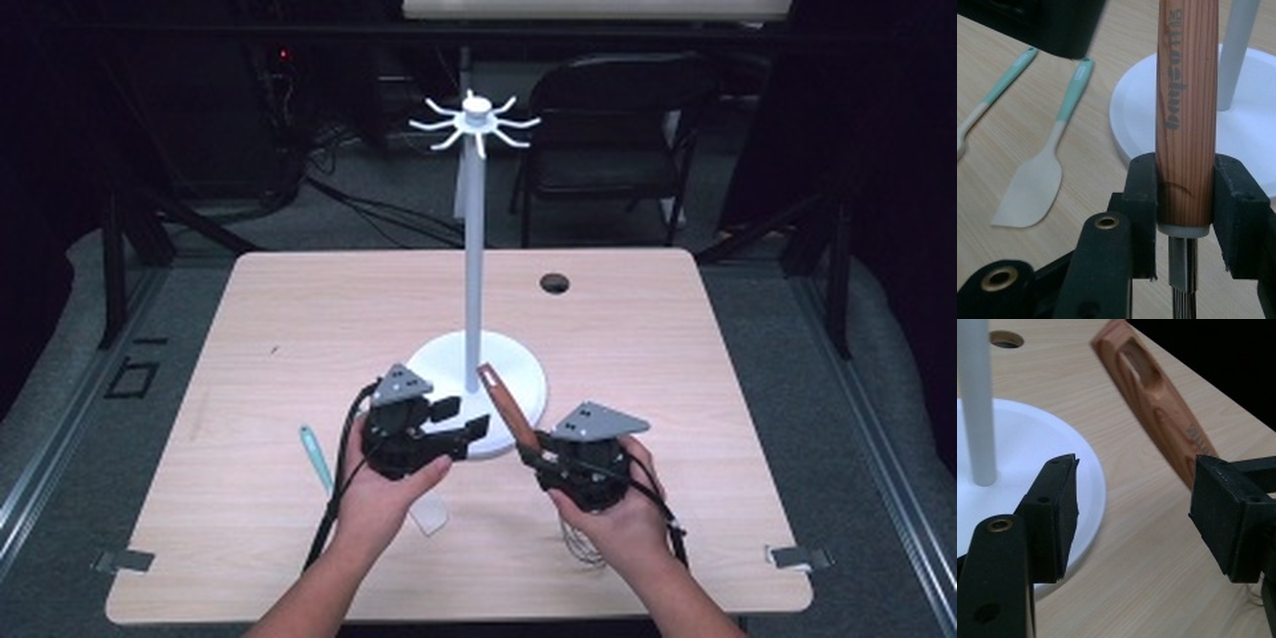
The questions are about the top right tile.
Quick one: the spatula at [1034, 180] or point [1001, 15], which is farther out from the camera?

The spatula at [1034, 180]

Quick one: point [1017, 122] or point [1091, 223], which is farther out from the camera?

Point [1017, 122]

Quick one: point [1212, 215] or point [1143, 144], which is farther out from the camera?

Point [1143, 144]

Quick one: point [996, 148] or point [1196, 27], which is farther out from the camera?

Point [996, 148]

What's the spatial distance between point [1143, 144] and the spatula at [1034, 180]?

9.4 centimetres

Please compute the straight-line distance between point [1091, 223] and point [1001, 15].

7.1 centimetres

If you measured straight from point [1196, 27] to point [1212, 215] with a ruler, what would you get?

5.7 centimetres

